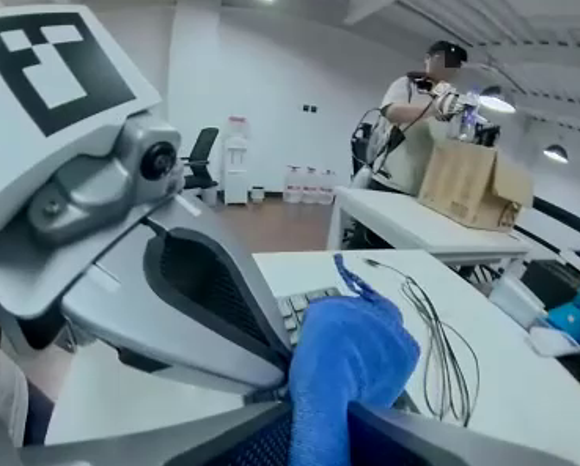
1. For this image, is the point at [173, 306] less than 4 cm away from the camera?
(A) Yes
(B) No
B
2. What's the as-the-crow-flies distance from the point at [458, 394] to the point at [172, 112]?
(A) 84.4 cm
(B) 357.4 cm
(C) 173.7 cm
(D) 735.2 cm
B
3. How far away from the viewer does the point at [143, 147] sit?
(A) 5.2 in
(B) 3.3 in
B
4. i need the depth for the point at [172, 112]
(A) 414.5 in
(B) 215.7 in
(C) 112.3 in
C
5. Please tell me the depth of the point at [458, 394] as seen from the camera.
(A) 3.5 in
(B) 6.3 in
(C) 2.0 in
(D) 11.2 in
B
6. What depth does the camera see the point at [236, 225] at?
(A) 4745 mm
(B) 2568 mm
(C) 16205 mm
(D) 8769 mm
B
